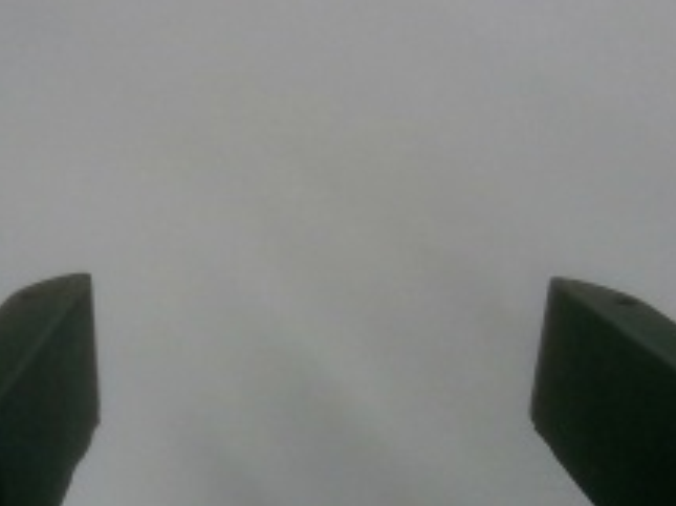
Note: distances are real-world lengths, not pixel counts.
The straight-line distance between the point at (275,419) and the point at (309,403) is 11 mm.
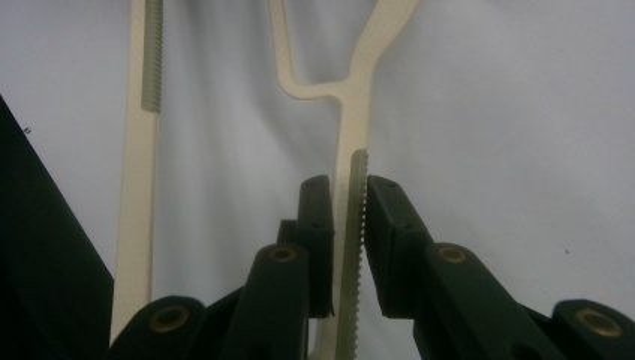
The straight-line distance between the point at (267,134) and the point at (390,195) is 81 mm.
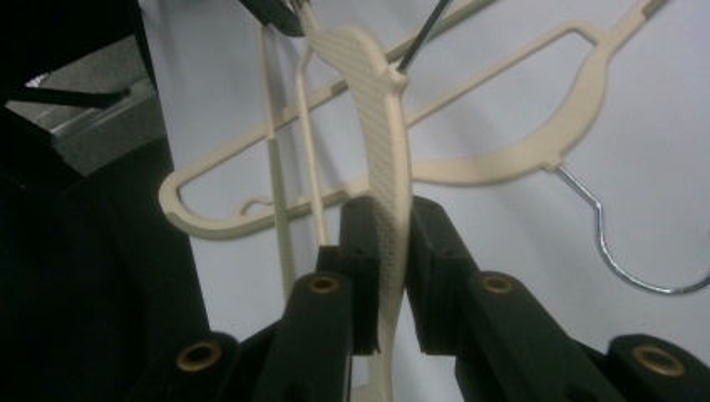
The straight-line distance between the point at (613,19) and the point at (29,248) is 435 mm.
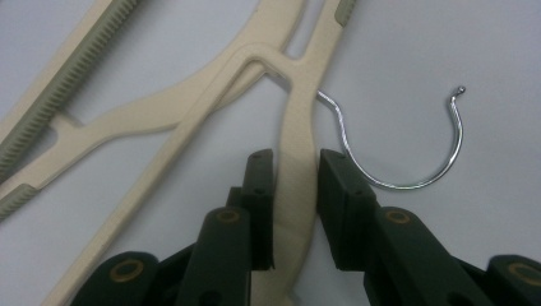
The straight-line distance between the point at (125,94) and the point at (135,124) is 14 mm.
